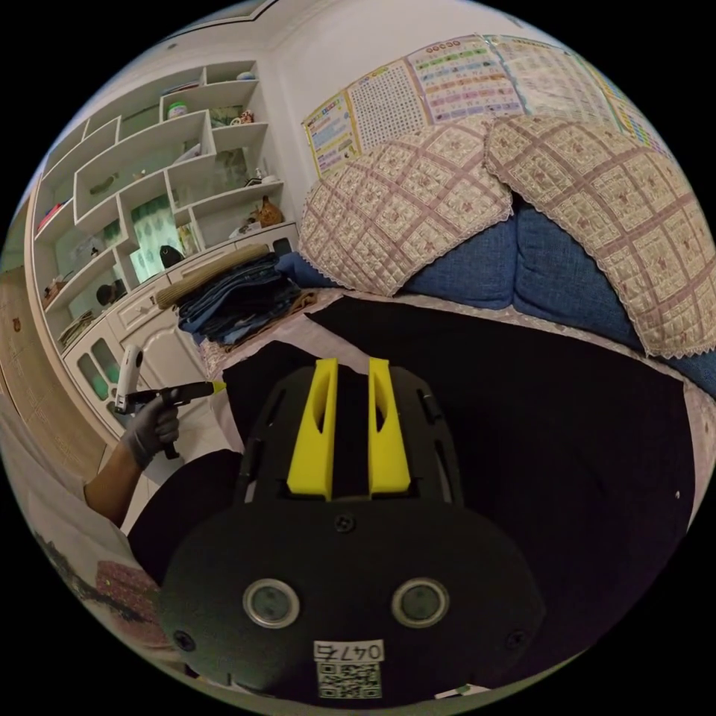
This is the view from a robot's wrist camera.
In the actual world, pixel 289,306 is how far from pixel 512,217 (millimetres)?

1033 mm

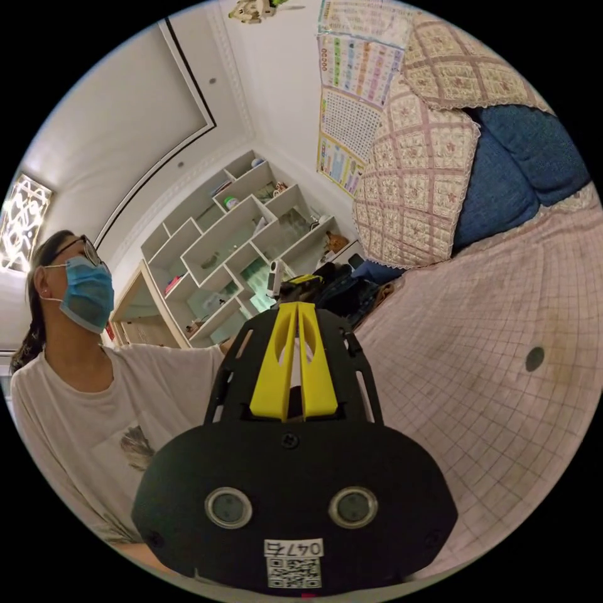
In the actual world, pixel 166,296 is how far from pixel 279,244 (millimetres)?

1932 mm

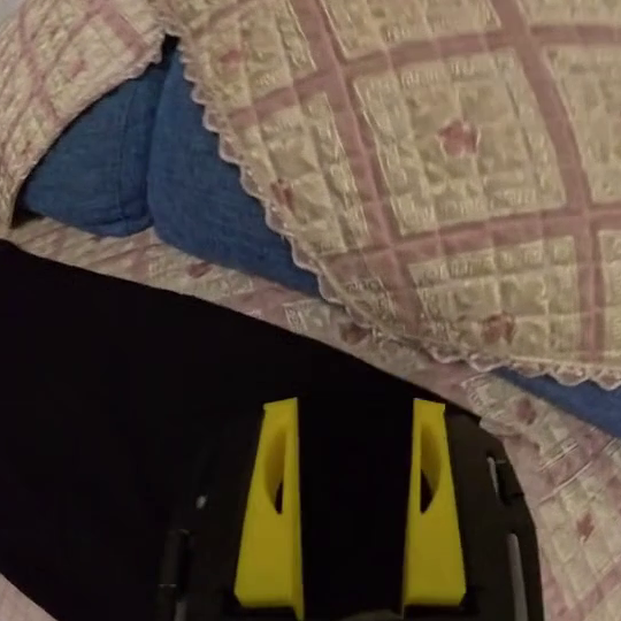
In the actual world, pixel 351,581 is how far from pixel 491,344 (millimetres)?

298 mm

